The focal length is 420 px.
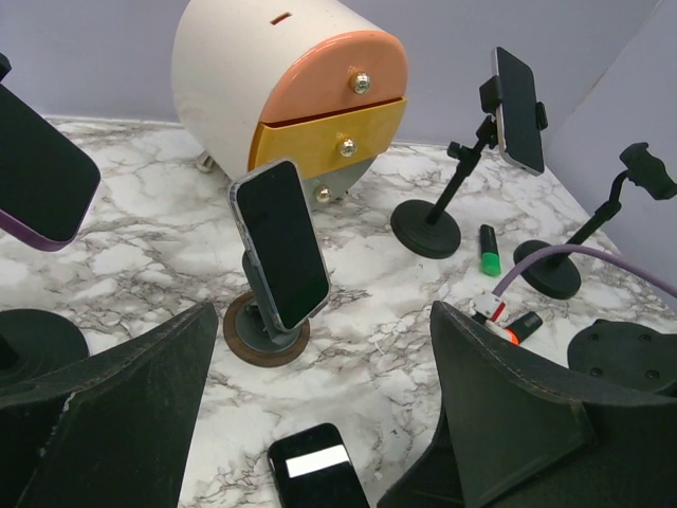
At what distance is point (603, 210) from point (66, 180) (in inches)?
24.28

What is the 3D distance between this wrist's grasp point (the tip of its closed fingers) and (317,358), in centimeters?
31.2

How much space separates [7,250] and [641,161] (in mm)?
723

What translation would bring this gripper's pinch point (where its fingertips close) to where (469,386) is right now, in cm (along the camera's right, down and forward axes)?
(3.9, 1.4, -4.3)

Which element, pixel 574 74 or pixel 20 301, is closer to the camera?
pixel 20 301

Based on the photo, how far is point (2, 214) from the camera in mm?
159

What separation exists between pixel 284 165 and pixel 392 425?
0.280 m

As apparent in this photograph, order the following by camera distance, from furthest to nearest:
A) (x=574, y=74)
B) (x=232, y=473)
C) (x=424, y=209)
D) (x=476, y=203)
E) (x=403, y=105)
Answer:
(x=574, y=74)
(x=476, y=203)
(x=424, y=209)
(x=403, y=105)
(x=232, y=473)

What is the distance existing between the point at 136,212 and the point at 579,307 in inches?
25.35

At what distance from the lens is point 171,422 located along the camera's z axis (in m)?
0.110

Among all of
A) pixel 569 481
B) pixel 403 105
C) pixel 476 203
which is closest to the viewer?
pixel 569 481

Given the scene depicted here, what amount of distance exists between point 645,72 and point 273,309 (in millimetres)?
826

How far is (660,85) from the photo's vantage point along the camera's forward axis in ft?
2.404

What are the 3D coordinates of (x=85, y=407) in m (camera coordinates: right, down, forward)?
(-0.046, 0.026, 0.073)

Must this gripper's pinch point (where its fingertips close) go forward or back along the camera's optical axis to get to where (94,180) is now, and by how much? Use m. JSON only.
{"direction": "forward", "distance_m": 0.060}

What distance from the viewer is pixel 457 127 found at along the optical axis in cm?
82.2

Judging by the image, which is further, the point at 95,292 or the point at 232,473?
the point at 95,292

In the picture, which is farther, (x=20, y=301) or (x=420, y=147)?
(x=420, y=147)

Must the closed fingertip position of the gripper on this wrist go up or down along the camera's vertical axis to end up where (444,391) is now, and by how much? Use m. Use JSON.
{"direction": "down", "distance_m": 0.023}

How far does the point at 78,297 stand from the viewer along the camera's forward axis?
412 millimetres

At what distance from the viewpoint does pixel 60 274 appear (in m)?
0.422

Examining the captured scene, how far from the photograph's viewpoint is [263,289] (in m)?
0.358

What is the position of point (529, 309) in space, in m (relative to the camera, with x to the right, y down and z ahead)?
(0.272, 0.073, 0.599)

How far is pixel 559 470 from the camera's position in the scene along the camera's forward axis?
2.53 inches

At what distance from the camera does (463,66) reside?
70.9cm

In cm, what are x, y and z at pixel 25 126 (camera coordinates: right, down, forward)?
(-14.4, -6.0, 18.7)

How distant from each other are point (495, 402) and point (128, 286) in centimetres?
43.4
